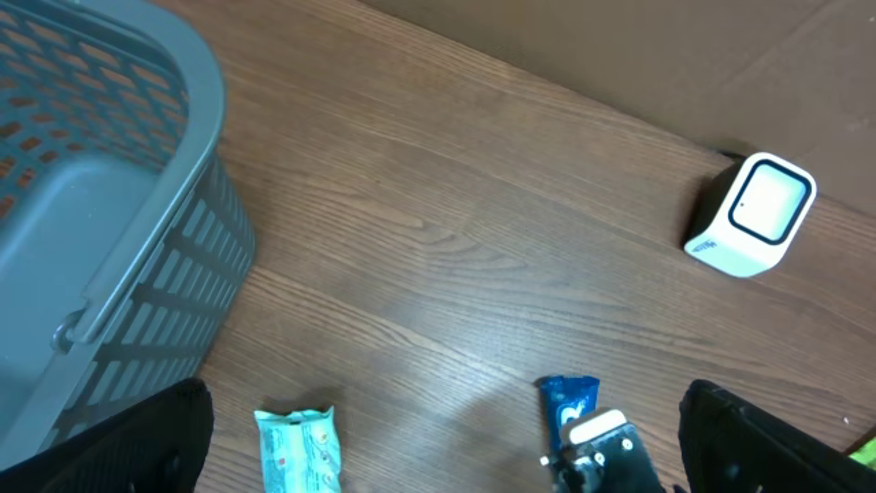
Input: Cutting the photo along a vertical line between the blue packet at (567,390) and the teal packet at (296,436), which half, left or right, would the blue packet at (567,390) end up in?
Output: right
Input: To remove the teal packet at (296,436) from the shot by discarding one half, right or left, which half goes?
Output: left
